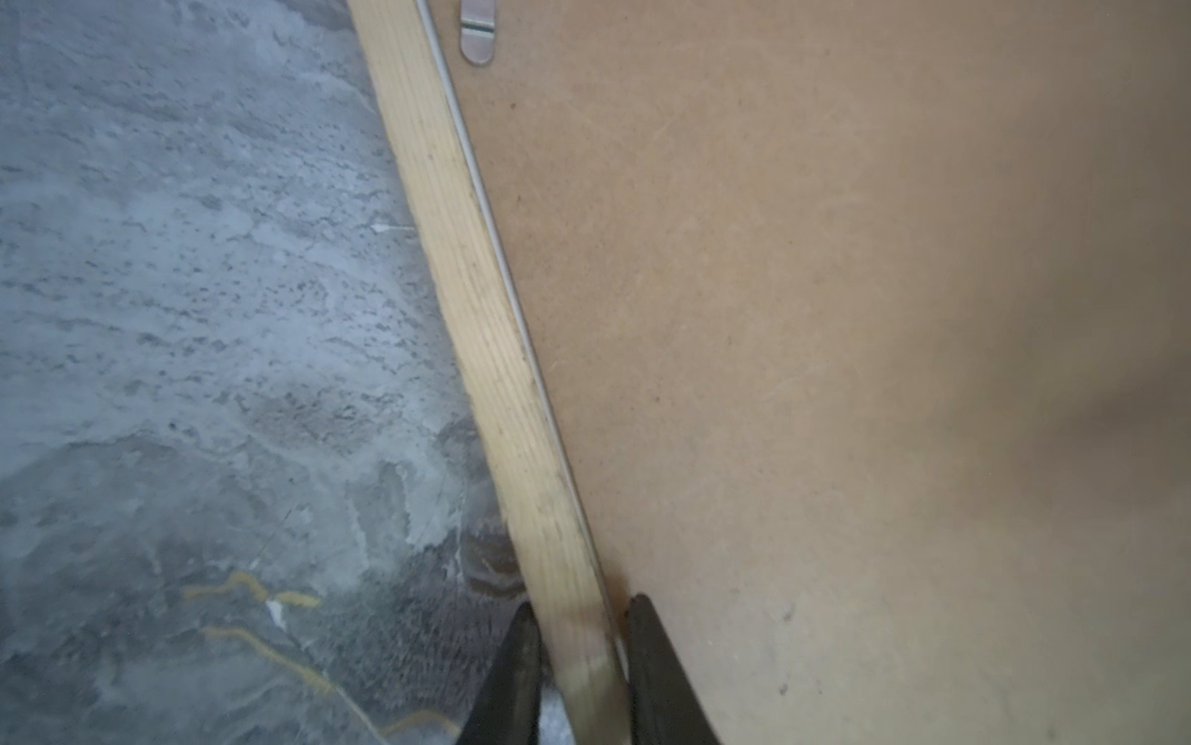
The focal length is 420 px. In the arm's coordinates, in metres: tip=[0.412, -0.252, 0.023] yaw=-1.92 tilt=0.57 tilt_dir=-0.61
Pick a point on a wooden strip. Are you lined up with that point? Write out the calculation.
Wooden strip: pixel (539, 505)
Where the gripper would land: (579, 626)
Offset right in the image: about -0.011 m
Offset up in the image: about 0.026 m
Image right, in the arm's axes = (cos(yaw), sin(yaw)) = (cos(-1.92), sin(-1.92)) = (-0.342, -0.940)
Image up, in the arm's axes = (-sin(yaw), cos(yaw)) = (0.940, -0.342)
Move = offset right * image right + offset up * image up = -0.011 * (-0.342, -0.940) + 0.026 * (0.940, -0.342) = (0.028, 0.001) m
New position = tip + move = (0.412, -0.252) + (0.028, 0.001) = (0.440, -0.251) m
Length of the move = sqrt(0.028^2 + 0.001^2) = 0.028 m
Lined up (within 0.02 m)? 0.028 >= 0.02, so no
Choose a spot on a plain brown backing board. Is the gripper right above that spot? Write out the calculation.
Plain brown backing board: pixel (845, 218)
Where the gripper would land: (579, 626)
Offset right in the image: about 0.073 m
Offset up in the image: about 0.095 m
Image right, in the arm's axes = (cos(yaw), sin(yaw)) = (cos(-1.92), sin(-1.92)) = (-0.342, -0.940)
Image up, in the arm's axes = (-sin(yaw), cos(yaw)) = (0.940, -0.342)
Move = offset right * image right + offset up * image up = 0.073 * (-0.342, -0.940) + 0.095 * (0.940, -0.342) = (0.064, -0.101) m
New position = tip + move = (0.412, -0.252) + (0.064, -0.101) = (0.476, -0.353) m
Length of the move = sqrt(0.064^2 + (-0.101)^2) = 0.120 m
Lined up (within 0.02 m)? 0.120 >= 0.02, so no
